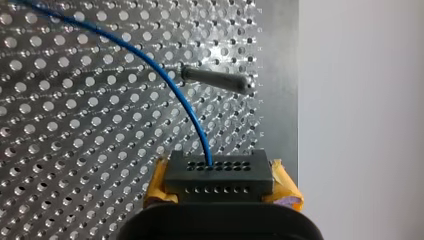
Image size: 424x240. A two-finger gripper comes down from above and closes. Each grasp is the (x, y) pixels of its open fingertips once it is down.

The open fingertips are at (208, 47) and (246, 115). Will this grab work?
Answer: Yes

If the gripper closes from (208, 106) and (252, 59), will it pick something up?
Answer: Yes

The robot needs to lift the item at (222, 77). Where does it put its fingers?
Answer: [[215, 98], [243, 65]]

